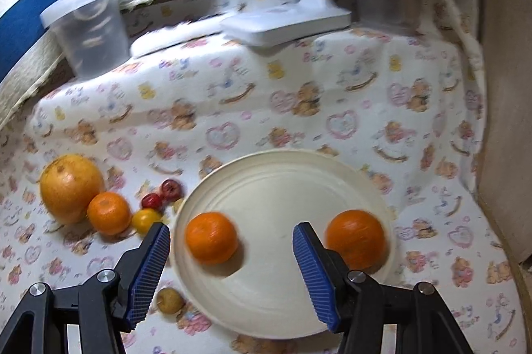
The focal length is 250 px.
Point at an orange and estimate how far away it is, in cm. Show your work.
Pixel: (212, 240)
Edges: (199, 214), (223, 262)
Apparent size = √((223 - 199)² + (262 - 214)²) = 54 px
Actual size ≈ 4.5 cm
Depth = focal length · actual size / apparent size = 250 · 4.5 / 54 = 20.8 cm
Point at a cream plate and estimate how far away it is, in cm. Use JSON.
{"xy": [255, 294], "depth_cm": 18.1}
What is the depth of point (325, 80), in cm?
22.9
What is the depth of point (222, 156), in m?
0.29
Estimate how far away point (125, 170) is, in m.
0.31
